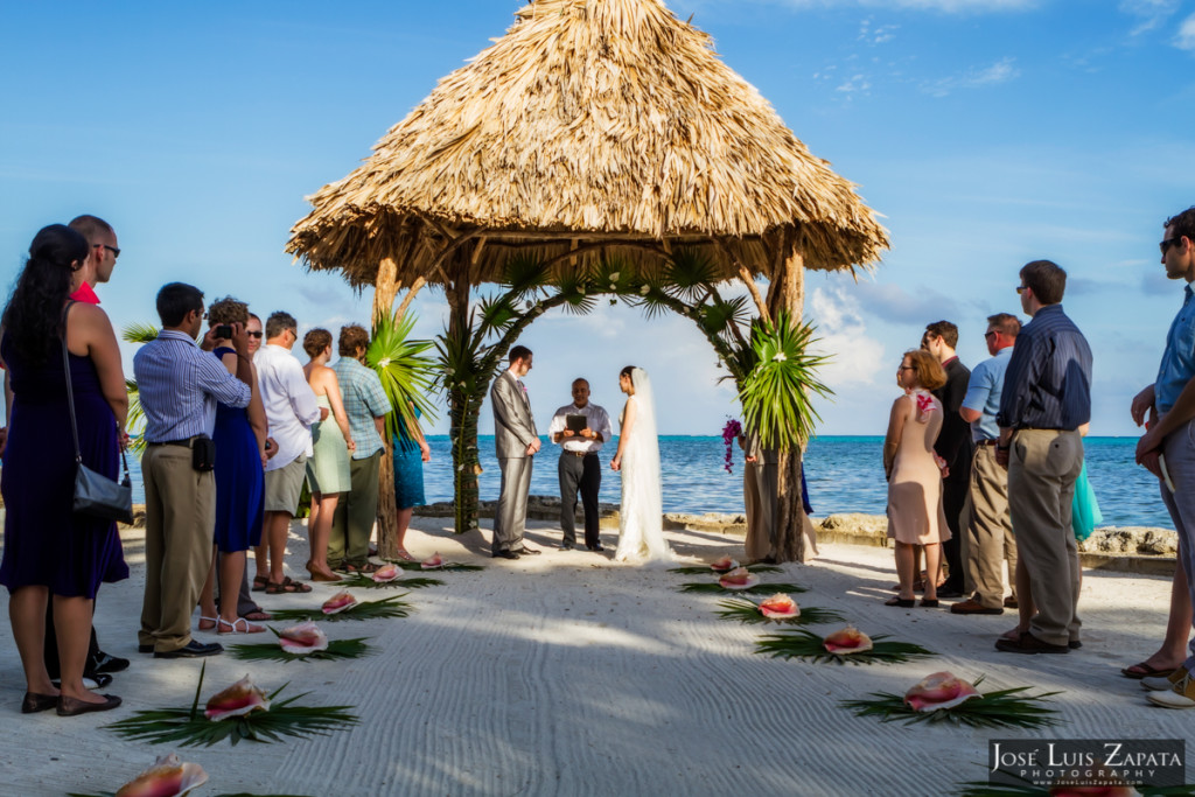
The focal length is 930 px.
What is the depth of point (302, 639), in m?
4.71
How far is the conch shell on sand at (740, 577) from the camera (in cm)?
716.8
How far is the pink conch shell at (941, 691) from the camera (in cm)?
371.7
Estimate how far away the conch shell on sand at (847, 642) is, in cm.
483.2
